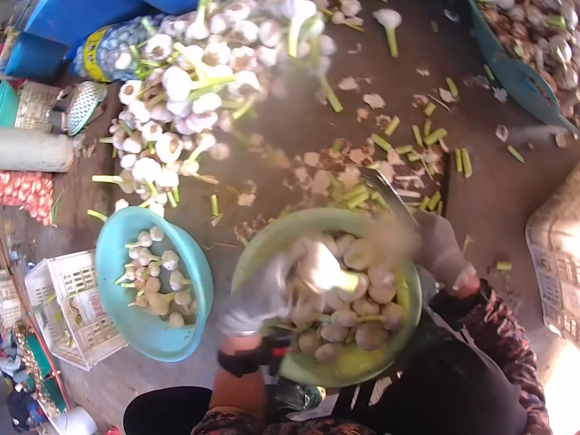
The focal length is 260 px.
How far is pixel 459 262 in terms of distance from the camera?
30.0cm

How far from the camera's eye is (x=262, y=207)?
585mm

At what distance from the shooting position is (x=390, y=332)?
440mm

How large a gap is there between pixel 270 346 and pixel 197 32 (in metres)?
0.62

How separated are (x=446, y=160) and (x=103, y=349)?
3.368 ft

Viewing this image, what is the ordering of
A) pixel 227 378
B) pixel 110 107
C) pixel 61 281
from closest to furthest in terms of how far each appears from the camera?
1. pixel 227 378
2. pixel 61 281
3. pixel 110 107

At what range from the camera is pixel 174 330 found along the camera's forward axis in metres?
0.63

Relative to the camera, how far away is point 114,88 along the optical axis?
672 mm

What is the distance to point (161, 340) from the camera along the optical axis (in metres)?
0.59

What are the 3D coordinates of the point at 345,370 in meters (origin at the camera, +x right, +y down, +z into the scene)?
(0.118, 0.308, 0.445)

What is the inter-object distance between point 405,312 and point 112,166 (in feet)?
3.07

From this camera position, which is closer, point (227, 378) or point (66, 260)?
point (227, 378)

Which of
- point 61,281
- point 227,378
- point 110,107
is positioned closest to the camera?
point 227,378

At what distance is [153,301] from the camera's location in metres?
0.65

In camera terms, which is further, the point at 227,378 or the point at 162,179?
the point at 162,179

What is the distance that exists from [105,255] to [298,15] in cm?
77.3

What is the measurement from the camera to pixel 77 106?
62.2cm

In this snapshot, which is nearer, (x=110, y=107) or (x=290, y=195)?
(x=290, y=195)

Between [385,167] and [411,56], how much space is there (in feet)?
0.97

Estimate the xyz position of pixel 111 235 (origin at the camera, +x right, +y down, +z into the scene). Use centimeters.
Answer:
(-49.3, 4.7, 58.5)

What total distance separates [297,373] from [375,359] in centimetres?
16.8

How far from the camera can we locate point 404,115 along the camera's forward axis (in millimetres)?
486

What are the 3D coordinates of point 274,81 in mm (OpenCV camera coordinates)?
(-32, -309, 522)
